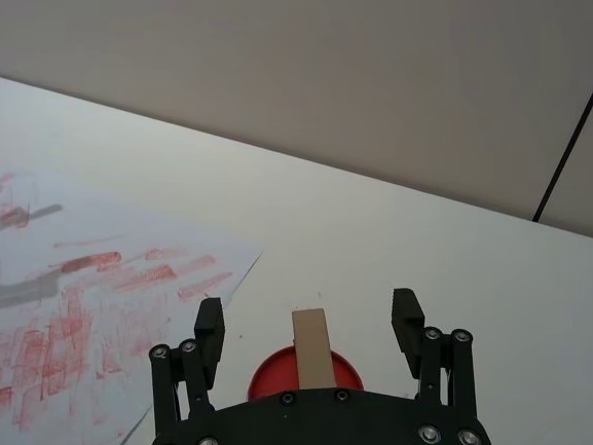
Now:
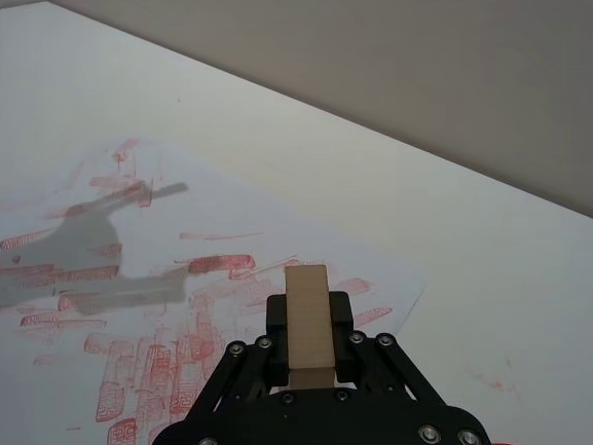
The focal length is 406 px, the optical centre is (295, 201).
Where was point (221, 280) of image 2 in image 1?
[90, 273]
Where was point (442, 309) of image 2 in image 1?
[274, 268]
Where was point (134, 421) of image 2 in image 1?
[10, 389]
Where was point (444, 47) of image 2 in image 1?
[266, 66]
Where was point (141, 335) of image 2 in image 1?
[17, 326]
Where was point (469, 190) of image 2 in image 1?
[306, 177]
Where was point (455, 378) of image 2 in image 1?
[280, 314]
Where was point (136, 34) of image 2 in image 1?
[11, 78]
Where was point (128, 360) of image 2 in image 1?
[6, 346]
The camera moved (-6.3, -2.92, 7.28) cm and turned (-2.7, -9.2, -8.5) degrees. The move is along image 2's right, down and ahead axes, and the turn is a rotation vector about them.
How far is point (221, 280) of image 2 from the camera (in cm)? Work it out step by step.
Match in image 1: (90, 273)
Lens distortion: small
Without the rotation = (90, 273) rotated by (2.7, 9.2, 8.5) degrees = (161, 225)
Parallax in x = 161 − 221 = -60 px
Pixels from centre = 161 − 295 = -134 px
Depth = (focal length × move right − pixels from centre × move ahead) / parallax = (406 × (-6.3) − (-134) × 7.28) / (-60) = (-2557.8 − (-975.52)) / (-60) = -1582.28 / (-60) = 26.4 cm
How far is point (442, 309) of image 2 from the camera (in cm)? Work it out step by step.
Match in image 1: (274, 268)
Lens distortion: small
Without the rotation = (274, 268) rotated by (2.7, 9.2, 8.5) degrees = (331, 250)
Parallax in x = 331 − 442 = -111 px
Pixels from centre = 331 − 295 = 36 px
Depth = (focal length × move right − pixels from centre × move ahead) / parallax = (406 × (-6.3) − 36 × 7.28) / (-111) = (-2557.8 − 262.08) / (-111) = -2819.88 / (-111) = 25.4 cm
